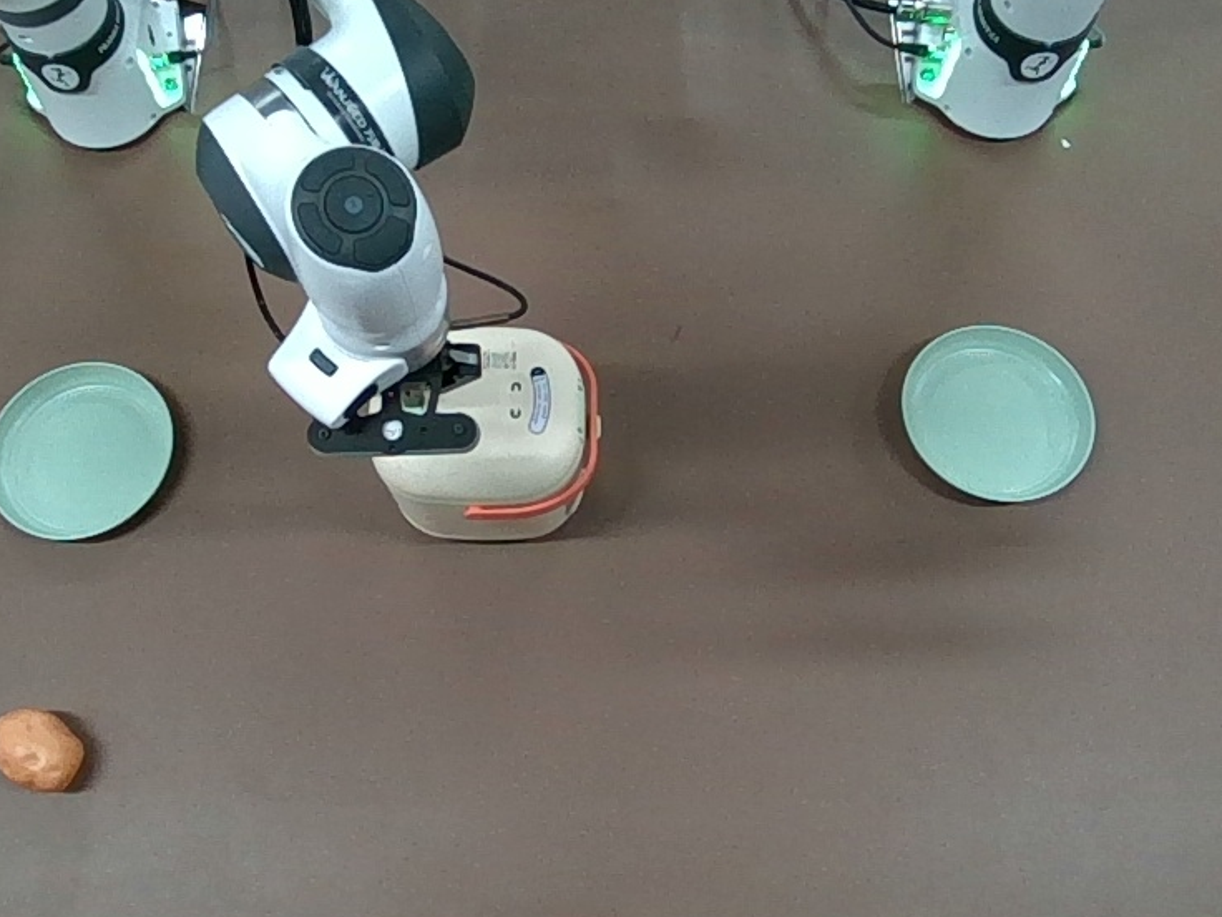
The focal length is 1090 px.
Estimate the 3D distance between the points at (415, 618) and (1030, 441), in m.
0.659
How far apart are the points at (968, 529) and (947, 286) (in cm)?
28.3
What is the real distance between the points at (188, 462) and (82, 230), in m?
0.327
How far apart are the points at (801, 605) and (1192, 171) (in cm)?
70.7
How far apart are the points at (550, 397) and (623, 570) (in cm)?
23.1
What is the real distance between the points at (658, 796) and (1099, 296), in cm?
73.2
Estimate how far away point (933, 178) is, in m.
1.263
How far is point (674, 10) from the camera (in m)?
1.340
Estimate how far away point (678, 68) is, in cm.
131.0
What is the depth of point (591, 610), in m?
1.090
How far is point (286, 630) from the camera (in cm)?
109.2
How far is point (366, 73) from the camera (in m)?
0.642
